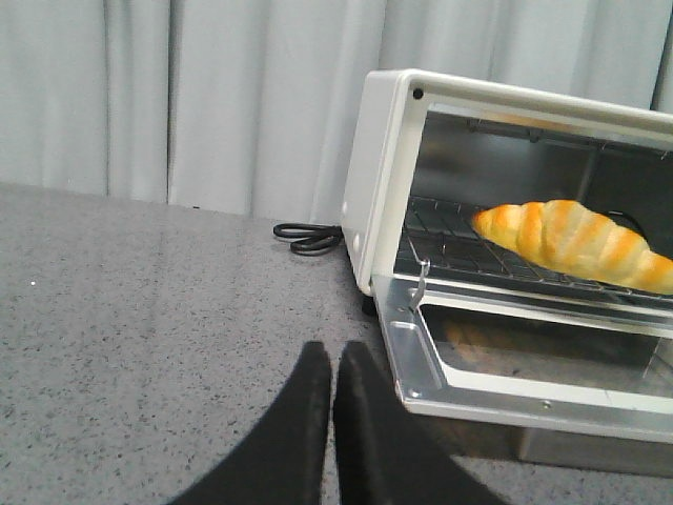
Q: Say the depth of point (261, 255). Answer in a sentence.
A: In this image, the depth of point (261, 255) is roughly 0.547 metres.
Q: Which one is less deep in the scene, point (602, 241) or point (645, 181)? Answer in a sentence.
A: Of point (602, 241) and point (645, 181), the shallower in depth is point (602, 241).
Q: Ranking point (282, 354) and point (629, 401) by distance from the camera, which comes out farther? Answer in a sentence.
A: Comparing point (629, 401) and point (282, 354), the more distant object is point (282, 354).
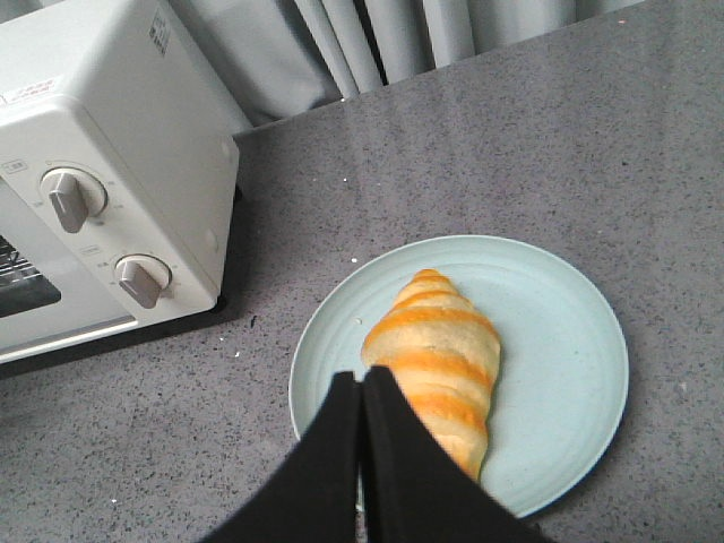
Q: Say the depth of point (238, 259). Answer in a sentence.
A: In this image, the depth of point (238, 259) is roughly 0.494 metres.
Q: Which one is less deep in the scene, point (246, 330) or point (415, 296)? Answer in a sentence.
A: Of point (246, 330) and point (415, 296), the shallower in depth is point (415, 296).
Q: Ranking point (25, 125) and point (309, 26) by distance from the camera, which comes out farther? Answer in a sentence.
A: Comparing point (309, 26) and point (25, 125), the more distant object is point (309, 26).
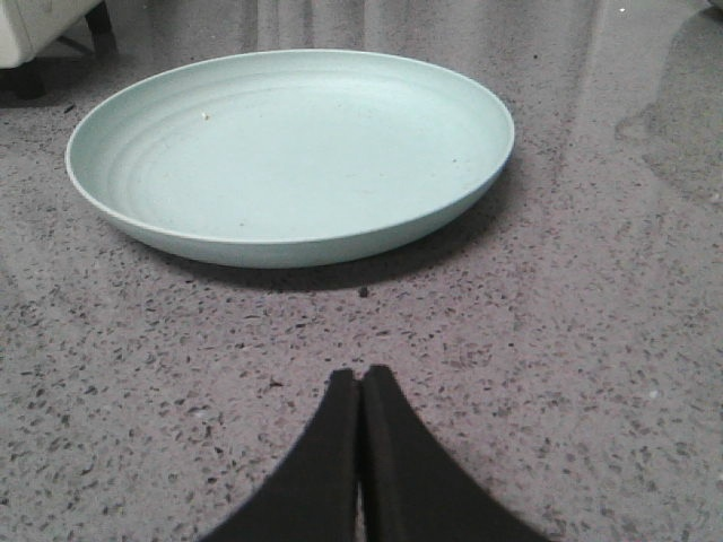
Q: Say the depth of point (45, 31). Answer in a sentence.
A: In this image, the depth of point (45, 31) is roughly 0.342 metres.
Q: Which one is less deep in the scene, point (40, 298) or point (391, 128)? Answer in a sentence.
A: Of point (40, 298) and point (391, 128), the shallower in depth is point (40, 298).
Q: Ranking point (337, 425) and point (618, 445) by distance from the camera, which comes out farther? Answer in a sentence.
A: Comparing point (618, 445) and point (337, 425), the more distant object is point (618, 445).
